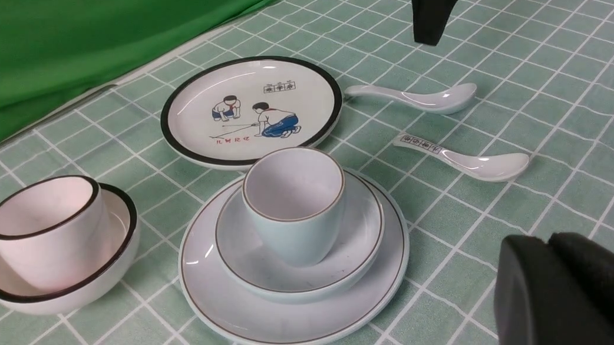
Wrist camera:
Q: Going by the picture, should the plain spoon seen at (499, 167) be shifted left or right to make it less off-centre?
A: left
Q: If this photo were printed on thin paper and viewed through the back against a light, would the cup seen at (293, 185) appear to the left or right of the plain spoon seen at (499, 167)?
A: right
